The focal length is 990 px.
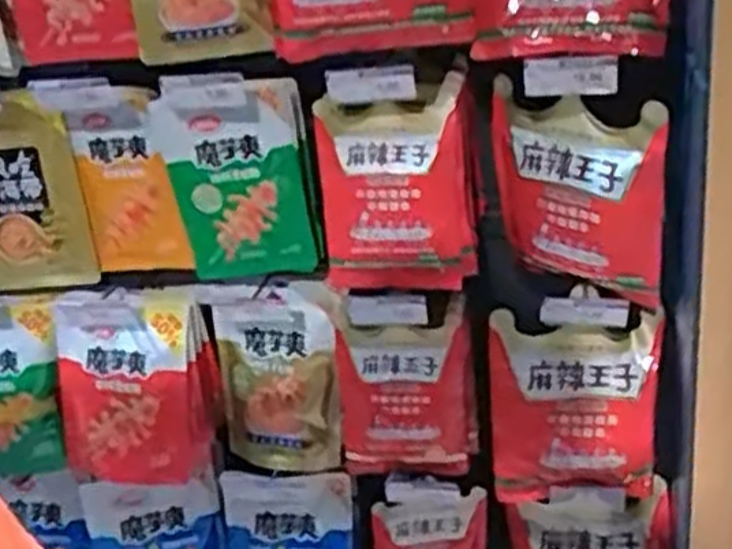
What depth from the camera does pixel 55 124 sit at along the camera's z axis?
129.2 centimetres

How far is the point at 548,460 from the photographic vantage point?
1.400 meters

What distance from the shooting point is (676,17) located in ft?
3.754

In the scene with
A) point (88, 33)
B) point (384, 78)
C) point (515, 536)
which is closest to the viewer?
point (384, 78)

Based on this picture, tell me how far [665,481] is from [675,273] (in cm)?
31.8

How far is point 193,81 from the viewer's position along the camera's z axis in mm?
1188

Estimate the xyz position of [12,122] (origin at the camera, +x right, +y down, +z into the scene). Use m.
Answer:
(-0.455, -0.196, 1.301)

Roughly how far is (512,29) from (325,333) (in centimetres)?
47.4

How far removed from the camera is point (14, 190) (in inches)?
53.39

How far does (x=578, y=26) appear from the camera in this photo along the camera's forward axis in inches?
45.05

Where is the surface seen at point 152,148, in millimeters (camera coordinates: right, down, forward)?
(-271, -160, 1272)

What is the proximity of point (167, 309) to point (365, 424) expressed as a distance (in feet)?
1.042

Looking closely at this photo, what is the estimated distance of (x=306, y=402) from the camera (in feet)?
4.627

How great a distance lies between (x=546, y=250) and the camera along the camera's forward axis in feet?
4.368

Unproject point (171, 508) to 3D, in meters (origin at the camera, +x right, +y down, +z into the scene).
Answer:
(-0.291, 0.350, 1.500)

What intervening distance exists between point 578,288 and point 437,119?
11.49 inches

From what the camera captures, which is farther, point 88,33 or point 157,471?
point 157,471

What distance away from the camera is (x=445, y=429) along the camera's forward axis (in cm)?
136.6

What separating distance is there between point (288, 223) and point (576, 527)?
24.52 inches

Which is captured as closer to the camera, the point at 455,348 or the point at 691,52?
the point at 691,52

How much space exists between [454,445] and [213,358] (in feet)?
1.215

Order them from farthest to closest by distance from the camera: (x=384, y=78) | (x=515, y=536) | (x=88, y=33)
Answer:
(x=515, y=536) → (x=88, y=33) → (x=384, y=78)

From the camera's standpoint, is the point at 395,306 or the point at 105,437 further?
the point at 105,437
